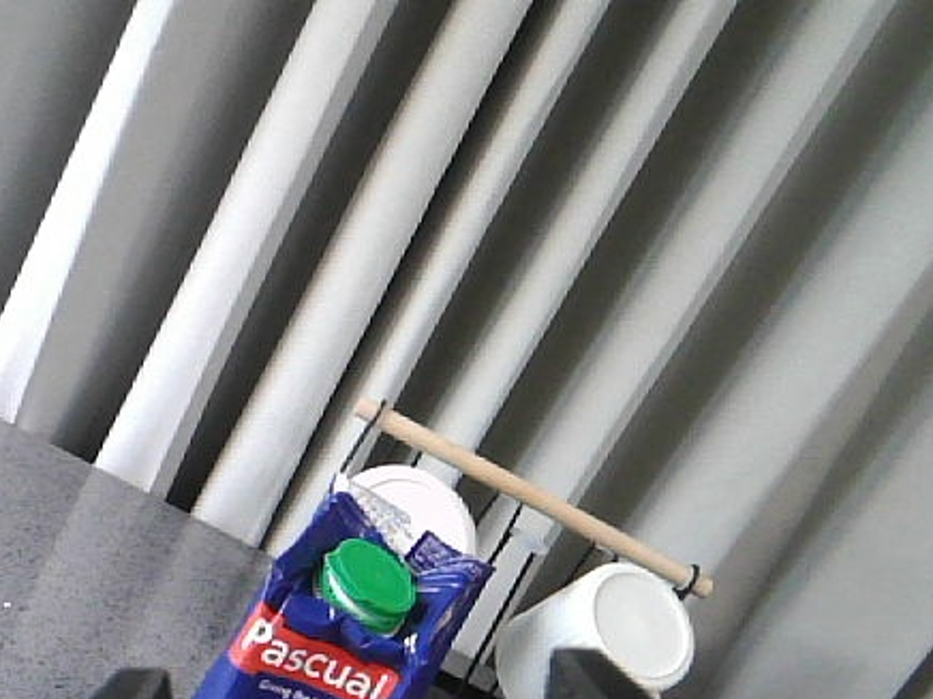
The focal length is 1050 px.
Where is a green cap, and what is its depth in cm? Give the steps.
Location: (364, 582)
Edge pixels: (326, 556), (409, 608)
Size in the image = √((409 − 326)² + (608 − 556)²) = 98 px
True size ≈ 3.1 cm
Depth = focal length × true size / size in the image = 1050 × 3.1 / 98 = 33.2 cm
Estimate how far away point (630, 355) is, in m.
0.766
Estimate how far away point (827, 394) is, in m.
0.750
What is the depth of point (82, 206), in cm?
75.9
